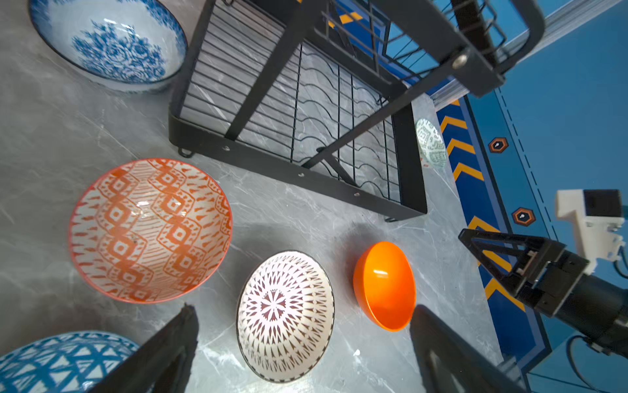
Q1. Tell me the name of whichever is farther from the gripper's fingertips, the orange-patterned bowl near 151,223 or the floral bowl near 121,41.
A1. The floral bowl

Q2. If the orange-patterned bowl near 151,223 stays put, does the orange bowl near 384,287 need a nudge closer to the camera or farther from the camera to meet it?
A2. Closer

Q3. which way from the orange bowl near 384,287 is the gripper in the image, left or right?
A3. Left

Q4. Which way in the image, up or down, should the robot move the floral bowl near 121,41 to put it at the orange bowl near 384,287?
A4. Down

